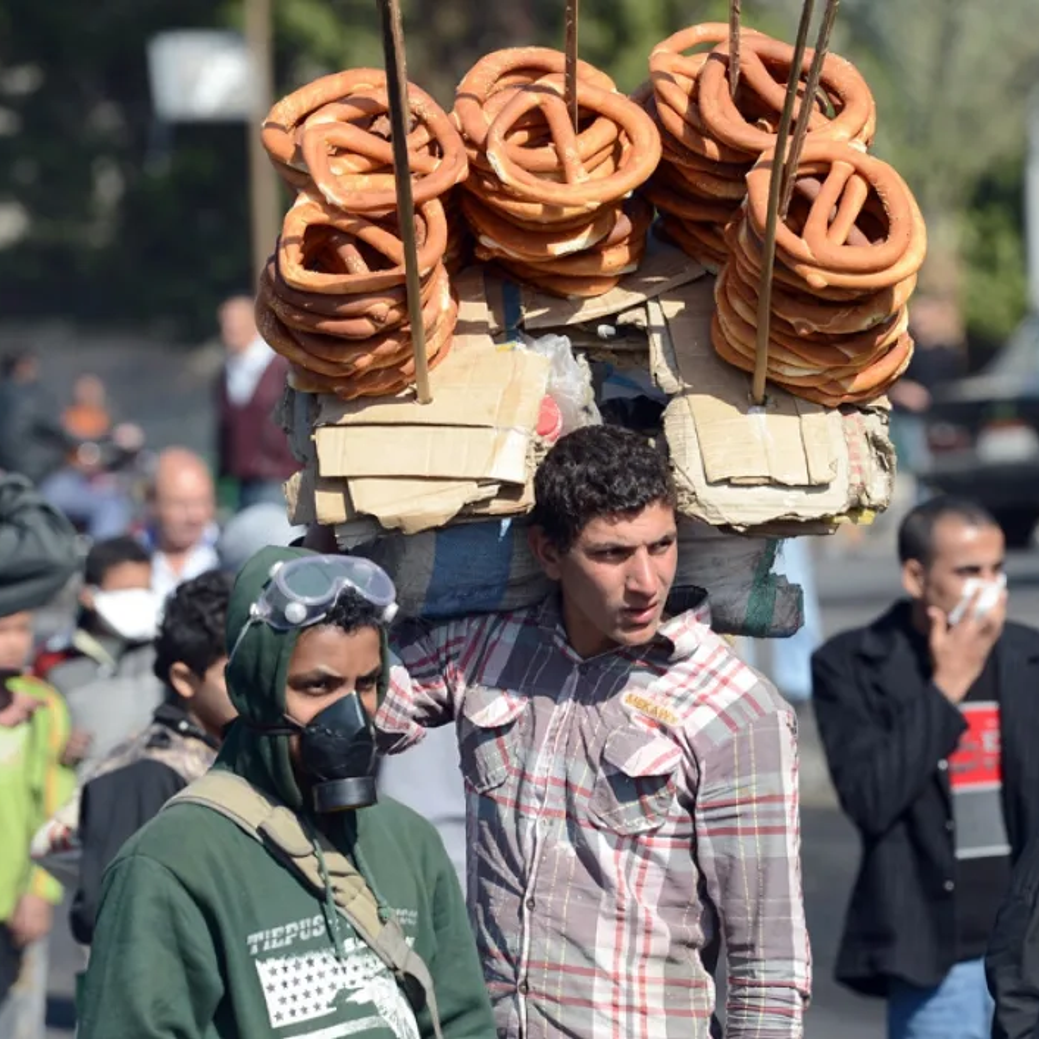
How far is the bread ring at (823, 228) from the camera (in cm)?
867.2
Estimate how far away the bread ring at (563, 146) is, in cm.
883.6
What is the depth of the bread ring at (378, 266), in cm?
860.9
